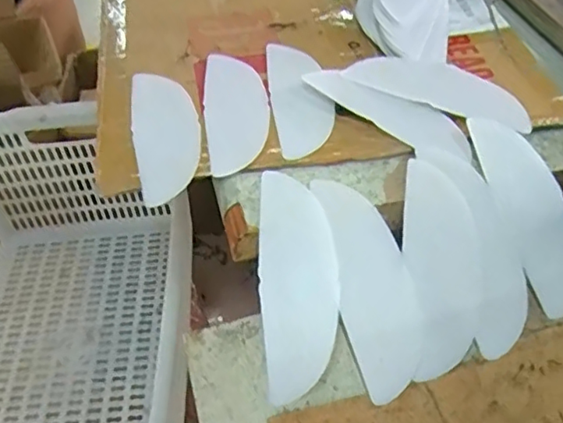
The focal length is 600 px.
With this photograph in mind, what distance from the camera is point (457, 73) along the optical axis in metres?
0.65

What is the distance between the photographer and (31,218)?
1.07 meters

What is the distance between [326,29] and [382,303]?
0.40 metres

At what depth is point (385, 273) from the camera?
518 mm

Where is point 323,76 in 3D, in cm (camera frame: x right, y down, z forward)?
(4.5, -14.6, 64.9)

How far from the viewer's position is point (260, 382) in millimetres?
492

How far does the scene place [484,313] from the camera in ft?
1.67

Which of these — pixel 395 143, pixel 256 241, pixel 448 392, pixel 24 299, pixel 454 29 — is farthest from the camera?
pixel 24 299

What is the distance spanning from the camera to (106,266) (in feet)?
3.36

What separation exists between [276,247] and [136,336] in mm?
484

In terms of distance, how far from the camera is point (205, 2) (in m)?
0.78

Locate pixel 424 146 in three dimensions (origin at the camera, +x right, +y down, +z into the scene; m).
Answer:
(0.138, -0.063, 0.581)

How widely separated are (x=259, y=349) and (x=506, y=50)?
0.46 metres

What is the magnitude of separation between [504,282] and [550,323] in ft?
0.16

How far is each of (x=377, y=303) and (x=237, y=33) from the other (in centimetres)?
39.7

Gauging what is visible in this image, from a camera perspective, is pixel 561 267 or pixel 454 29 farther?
pixel 454 29

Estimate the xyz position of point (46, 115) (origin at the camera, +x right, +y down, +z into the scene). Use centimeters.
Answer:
(-39.4, -16.2, 100.8)

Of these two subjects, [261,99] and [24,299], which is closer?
[261,99]

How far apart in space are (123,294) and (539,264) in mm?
677

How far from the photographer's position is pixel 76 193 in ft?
3.45

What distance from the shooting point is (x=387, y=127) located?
59.8 cm

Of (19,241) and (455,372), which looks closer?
(455,372)

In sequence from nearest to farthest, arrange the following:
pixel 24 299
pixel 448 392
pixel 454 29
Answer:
pixel 448 392 → pixel 454 29 → pixel 24 299
